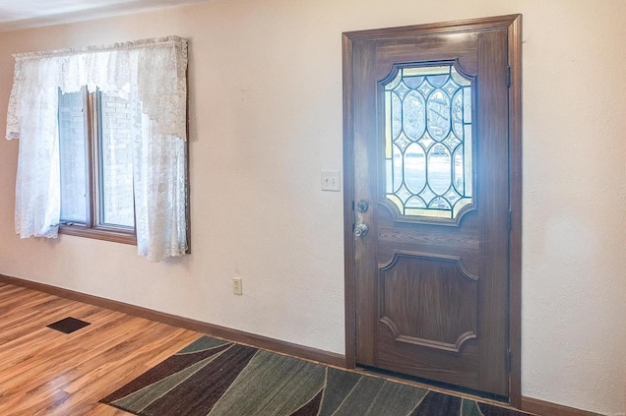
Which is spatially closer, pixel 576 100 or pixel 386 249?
pixel 576 100

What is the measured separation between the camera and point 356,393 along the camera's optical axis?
255 cm

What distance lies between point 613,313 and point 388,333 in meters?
1.10

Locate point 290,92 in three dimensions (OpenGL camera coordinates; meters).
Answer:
(-0.13, 0.67, -2.84)

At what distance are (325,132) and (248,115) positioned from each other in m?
0.55

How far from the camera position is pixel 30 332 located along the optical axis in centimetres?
336

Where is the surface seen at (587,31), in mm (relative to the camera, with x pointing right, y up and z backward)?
(1201, 772, -2127)

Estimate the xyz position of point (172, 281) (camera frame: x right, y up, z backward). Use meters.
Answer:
(-1.00, -0.53, -3.45)

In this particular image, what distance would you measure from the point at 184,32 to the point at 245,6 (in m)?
0.50

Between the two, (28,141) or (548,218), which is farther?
(28,141)

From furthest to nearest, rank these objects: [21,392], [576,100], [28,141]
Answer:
[28,141], [21,392], [576,100]

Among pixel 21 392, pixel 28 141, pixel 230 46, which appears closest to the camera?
pixel 21 392

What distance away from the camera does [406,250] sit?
2.60 m

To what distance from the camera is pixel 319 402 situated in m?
2.47

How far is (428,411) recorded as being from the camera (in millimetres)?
2387

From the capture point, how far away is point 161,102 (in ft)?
10.2

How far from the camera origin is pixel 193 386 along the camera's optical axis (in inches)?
103

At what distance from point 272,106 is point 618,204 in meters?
1.87

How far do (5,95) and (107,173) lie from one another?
4.16ft

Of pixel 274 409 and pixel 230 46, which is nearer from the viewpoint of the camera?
pixel 274 409

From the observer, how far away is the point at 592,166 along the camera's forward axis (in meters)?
2.17

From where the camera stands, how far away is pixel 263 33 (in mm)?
2897

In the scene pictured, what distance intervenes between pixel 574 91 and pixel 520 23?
0.40 m
